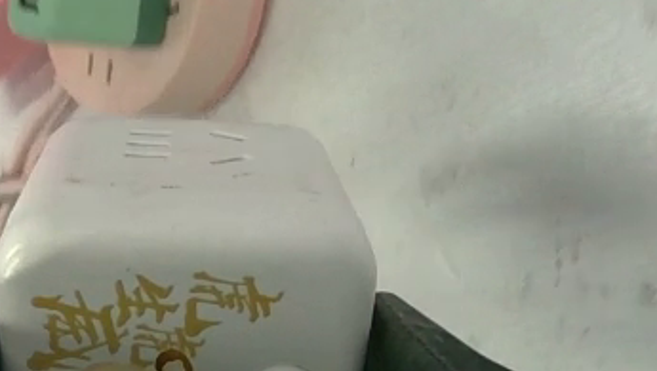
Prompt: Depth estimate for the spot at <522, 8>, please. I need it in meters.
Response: about 0.224 m

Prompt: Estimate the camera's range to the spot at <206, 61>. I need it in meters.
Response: about 0.270 m

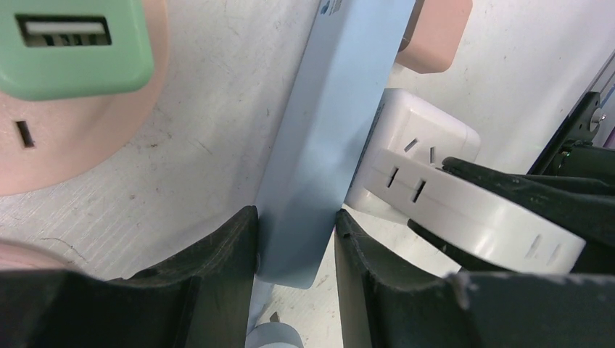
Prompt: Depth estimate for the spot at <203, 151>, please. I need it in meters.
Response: about 0.147 m

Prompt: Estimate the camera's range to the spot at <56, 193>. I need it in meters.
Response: about 0.120 m

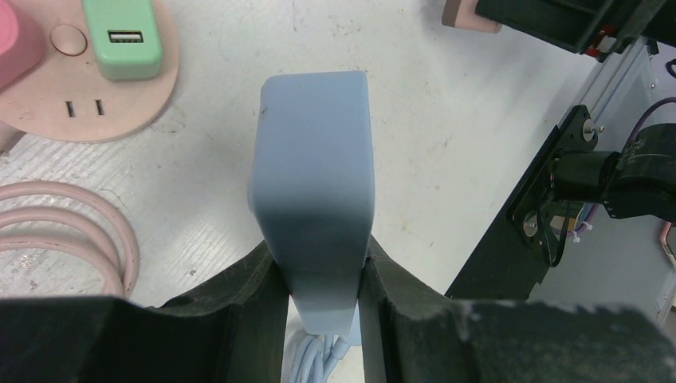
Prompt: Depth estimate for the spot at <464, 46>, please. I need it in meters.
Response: about 0.343 m

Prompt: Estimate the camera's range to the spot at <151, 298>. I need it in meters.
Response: about 0.229 m

